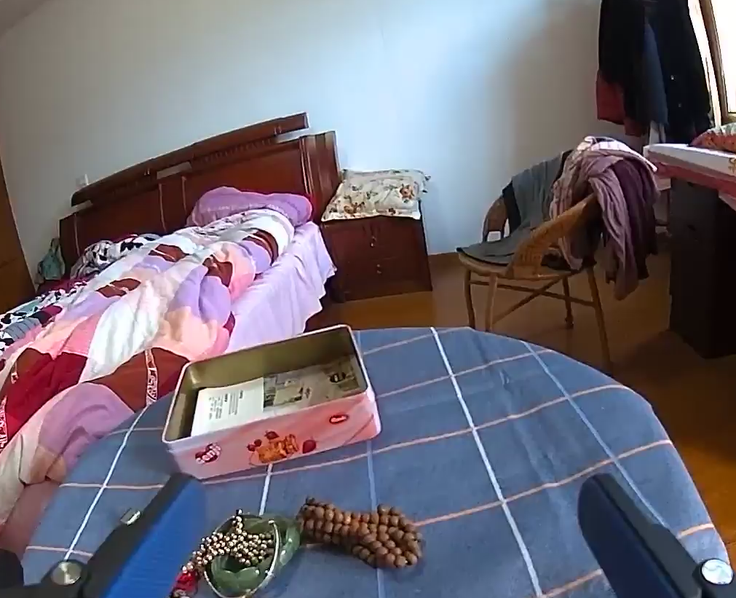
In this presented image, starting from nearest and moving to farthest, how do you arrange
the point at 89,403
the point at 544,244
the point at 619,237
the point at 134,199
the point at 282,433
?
the point at 282,433 < the point at 89,403 < the point at 619,237 < the point at 544,244 < the point at 134,199

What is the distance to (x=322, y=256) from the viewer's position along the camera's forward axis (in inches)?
89.25

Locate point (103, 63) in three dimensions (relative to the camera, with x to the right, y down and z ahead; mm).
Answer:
(-1840, -1699, 2393)

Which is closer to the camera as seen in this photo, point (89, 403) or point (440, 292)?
point (89, 403)

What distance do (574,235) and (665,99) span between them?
1.196 m

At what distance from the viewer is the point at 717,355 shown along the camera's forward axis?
4.166ft

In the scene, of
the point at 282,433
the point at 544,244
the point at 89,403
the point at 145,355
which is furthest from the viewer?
the point at 544,244

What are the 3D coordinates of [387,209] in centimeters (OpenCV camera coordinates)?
(9.7, -45.6, 223.7)

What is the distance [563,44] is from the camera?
2.188 m

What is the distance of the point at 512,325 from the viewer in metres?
1.801

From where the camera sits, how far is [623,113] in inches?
74.23

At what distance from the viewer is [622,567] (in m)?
0.068

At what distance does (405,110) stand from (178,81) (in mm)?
1446

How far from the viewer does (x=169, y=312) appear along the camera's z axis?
999 mm

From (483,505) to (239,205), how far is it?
2117 millimetres

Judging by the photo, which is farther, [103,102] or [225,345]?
[103,102]

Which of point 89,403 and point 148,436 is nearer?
point 148,436

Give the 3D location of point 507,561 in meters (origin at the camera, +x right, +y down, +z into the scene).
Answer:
(0.085, 0.159, 0.229)

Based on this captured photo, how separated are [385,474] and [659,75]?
7.237ft

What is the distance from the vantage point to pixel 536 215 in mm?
1511

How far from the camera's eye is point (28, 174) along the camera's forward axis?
269.3 cm

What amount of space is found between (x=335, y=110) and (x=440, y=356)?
2.312 meters

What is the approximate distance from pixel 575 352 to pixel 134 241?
224.2 centimetres
